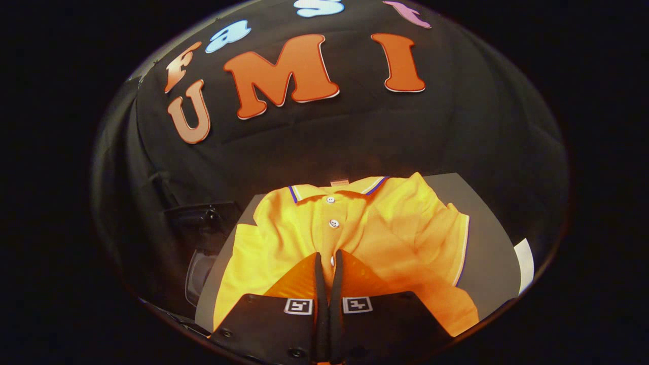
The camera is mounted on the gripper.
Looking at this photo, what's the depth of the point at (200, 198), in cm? 86
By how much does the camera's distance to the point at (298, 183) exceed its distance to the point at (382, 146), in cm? 14
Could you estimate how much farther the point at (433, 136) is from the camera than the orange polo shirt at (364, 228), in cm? 35
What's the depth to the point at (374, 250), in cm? 14
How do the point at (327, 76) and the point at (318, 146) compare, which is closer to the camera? point at (327, 76)
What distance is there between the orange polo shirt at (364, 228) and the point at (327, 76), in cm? 53
